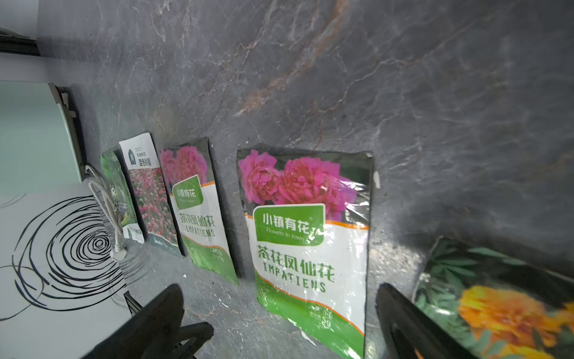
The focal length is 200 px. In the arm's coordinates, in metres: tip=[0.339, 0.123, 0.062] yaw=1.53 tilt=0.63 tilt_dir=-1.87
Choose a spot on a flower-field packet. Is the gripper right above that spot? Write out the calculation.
Flower-field packet: at (305, 196)
Going straight down, the gripper lands at: (326, 240)
Offset right in the image: about -0.016 m
Offset up in the image: about 0.026 m
Image right, in the arm's axes = (cos(yaw), sin(yaw)) = (cos(1.53), sin(1.53)) = (0.041, 0.999)
Image up, in the arm's axes = (-sin(yaw), cos(yaw)) = (-0.999, 0.041)
Move = offset right * image right + offset up * image up = -0.016 * (0.041, 0.999) + 0.026 * (-0.999, 0.041) = (-0.027, -0.015) m
Goal = tip + move = (0.339, 0.123) + (-0.027, -0.015) = (0.312, 0.108) m
Distance to move = sqrt((-0.027)^2 + (-0.015)^2) = 0.031 m
Lined up (within 0.02 m)? 0.031 >= 0.02, so no
